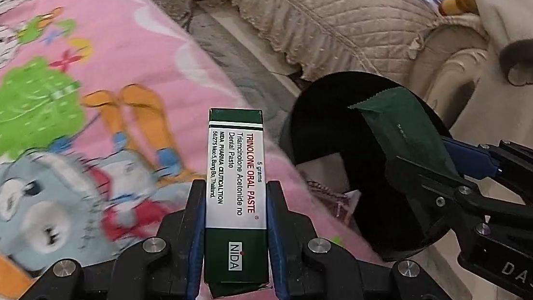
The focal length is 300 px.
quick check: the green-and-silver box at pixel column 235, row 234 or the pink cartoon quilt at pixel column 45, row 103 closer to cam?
green-and-silver box

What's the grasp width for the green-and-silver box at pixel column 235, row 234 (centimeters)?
2.1

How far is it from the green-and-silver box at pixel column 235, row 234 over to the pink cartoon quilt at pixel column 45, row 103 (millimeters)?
177

